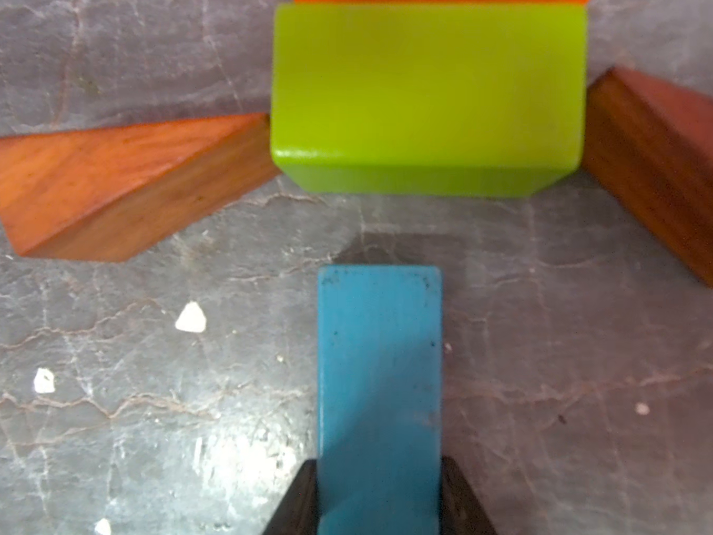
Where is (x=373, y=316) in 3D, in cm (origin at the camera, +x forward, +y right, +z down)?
(8.3, 0.4, 1.1)

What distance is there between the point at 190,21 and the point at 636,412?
6.30 inches

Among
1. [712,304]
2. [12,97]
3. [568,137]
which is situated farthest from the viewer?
[12,97]

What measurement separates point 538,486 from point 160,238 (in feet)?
0.402

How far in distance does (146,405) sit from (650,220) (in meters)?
0.145

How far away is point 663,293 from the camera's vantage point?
0.296ft

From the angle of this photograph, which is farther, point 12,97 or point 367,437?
point 12,97

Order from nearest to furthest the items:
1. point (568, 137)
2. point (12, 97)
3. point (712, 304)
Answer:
point (568, 137) → point (712, 304) → point (12, 97)

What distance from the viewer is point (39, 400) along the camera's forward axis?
0.353ft

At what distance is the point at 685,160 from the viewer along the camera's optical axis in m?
0.069

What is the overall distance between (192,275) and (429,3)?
86 millimetres

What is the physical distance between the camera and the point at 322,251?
0.100 m

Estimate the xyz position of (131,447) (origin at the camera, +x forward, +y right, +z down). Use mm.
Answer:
(104, -65, 49)

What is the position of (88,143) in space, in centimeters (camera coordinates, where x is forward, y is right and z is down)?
(7.6, -5.5, -2.3)

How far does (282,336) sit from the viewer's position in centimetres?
10.1

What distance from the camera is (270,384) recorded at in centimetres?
10.1

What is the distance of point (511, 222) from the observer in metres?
0.095

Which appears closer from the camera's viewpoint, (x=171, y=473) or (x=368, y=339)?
(x=368, y=339)

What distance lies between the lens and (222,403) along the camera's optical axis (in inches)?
4.02

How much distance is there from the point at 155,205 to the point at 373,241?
53 mm

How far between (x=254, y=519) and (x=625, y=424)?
105 millimetres

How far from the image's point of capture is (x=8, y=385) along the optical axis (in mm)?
109

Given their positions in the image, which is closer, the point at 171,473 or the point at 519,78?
the point at 519,78
